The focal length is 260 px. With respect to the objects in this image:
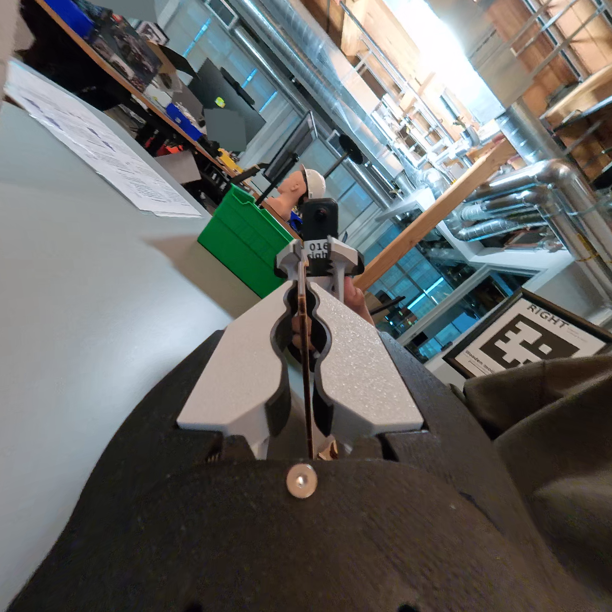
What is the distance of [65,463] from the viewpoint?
0.102 metres

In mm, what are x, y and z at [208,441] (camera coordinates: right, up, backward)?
(-23, -32, -60)

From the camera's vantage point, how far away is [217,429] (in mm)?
63

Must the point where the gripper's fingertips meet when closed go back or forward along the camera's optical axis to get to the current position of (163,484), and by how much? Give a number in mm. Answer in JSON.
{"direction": "back", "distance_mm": 103}

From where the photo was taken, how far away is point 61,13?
1450mm

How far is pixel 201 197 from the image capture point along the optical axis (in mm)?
3325

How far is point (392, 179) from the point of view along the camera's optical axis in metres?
4.936

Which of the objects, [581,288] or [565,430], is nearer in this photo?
[565,430]

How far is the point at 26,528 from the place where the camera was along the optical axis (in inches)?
3.28

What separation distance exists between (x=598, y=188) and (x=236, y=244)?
10.783 ft

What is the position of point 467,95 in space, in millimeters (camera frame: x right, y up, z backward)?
(1354, 1772, -2157)

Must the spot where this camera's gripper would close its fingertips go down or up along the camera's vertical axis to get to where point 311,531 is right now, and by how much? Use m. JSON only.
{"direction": "down", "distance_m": 0.053}

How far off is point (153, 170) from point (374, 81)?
198.11 inches

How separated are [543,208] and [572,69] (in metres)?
1.148

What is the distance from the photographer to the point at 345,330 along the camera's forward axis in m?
0.095

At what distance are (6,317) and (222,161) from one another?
13.742ft

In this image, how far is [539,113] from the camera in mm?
2416

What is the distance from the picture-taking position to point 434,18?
190.8 cm

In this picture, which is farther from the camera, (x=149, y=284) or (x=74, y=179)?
(x=74, y=179)

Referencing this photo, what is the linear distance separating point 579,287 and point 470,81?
2.180 metres

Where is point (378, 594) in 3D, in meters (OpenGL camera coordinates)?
(0.011, -0.043, -0.038)

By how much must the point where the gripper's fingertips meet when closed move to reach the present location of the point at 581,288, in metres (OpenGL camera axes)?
(2.723, 0.160, -2.382)

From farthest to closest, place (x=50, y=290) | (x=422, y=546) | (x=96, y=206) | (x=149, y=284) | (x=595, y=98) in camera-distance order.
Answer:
(x=595, y=98), (x=96, y=206), (x=149, y=284), (x=50, y=290), (x=422, y=546)

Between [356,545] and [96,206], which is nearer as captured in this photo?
[356,545]

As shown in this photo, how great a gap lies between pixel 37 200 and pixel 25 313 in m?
0.126

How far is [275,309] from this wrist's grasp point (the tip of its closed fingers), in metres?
0.051

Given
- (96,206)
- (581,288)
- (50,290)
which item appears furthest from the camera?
(581,288)
